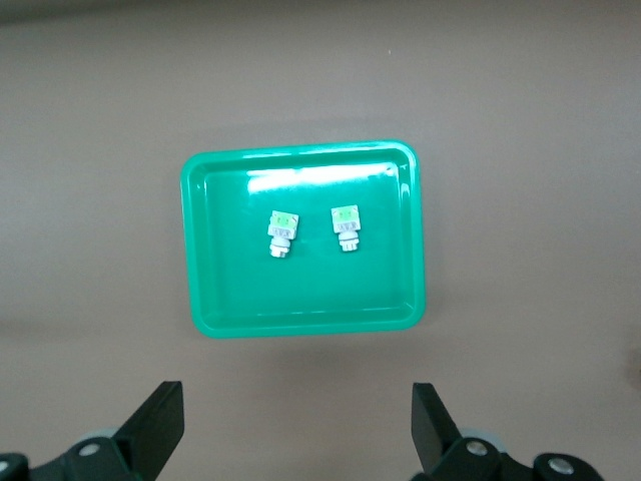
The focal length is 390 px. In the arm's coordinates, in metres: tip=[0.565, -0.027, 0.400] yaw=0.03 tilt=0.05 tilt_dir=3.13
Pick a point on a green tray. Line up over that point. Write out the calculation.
Green tray: pixel (324, 290)
Spot straight below the gripper: (331, 263)
Error right in the image ~ -0.012 m
Error up in the image ~ -0.040 m
Image right, in the arm's axes = (cos(yaw), sin(yaw)) = (cos(0.03), sin(0.03)) = (1.000, 0.030)
Image up, in the arm's axes = (-sin(yaw), cos(yaw)) = (-0.030, 1.000)
Move = error right * image right + error up * image up = -0.012 * (1.000, 0.030) + (-0.040) * (-0.030, 1.000) = (-0.011, -0.040) m
Goal = tip + move = (0.565, -0.027) + (-0.011, -0.040) = (0.554, -0.067) m
Distance to move = sqrt((-0.011)**2 + (-0.040)**2) = 0.041 m
Lined up before moving (within 0.02 m)? 0.041 >= 0.02, so no
